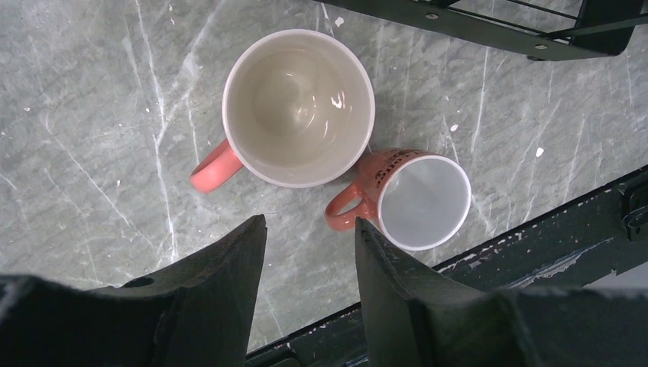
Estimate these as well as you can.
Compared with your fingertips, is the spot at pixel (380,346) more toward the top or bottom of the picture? bottom
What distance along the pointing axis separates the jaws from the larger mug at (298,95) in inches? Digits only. 5.6
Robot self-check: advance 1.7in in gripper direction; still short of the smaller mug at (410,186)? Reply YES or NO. YES
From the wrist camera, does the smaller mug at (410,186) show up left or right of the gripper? right
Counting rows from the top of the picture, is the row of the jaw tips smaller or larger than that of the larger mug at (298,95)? larger
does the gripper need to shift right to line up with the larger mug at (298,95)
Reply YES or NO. NO
